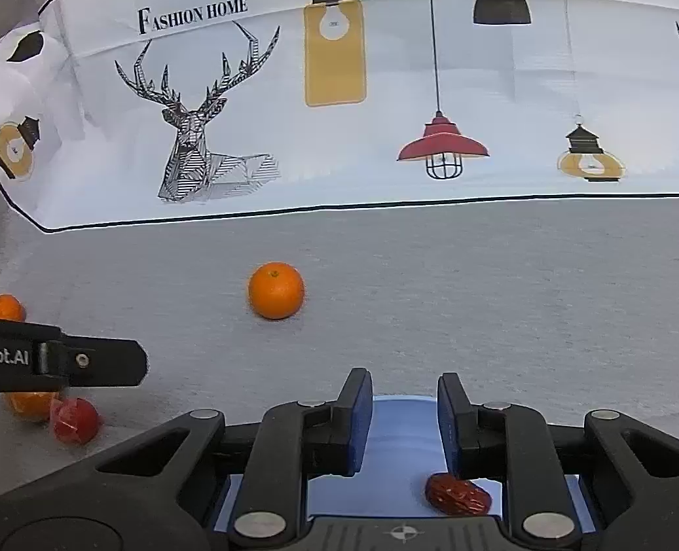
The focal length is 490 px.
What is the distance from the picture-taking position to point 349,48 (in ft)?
1.471

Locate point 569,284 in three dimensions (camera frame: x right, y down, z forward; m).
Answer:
(0.157, 0.006, 0.310)

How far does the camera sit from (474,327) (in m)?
0.299

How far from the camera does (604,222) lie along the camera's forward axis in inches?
13.65

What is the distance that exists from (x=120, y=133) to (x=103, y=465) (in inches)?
20.62

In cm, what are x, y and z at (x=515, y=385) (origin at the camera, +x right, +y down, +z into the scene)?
(10.0, 6.4, 26.3)

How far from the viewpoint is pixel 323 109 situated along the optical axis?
1.503 ft

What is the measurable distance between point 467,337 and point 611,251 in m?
0.137

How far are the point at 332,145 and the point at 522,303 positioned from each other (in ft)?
0.786

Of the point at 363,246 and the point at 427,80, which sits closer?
the point at 363,246

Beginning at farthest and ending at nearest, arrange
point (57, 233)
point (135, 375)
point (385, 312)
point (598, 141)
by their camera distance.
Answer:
point (57, 233) > point (598, 141) > point (385, 312) > point (135, 375)

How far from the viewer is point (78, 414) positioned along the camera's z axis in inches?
10.57

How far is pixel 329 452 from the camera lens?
9.5 cm

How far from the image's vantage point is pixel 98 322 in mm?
353

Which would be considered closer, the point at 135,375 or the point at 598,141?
the point at 135,375

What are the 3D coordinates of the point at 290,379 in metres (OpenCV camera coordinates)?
(-0.031, 0.063, 0.294)

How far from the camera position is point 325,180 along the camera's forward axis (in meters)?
0.434

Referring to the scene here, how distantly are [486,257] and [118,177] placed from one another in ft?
1.272

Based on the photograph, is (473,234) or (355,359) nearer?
(355,359)

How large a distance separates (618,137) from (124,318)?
46.8cm

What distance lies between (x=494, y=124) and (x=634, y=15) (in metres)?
0.203

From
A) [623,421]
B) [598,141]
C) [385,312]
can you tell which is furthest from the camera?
[598,141]

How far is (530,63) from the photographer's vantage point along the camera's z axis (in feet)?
1.371
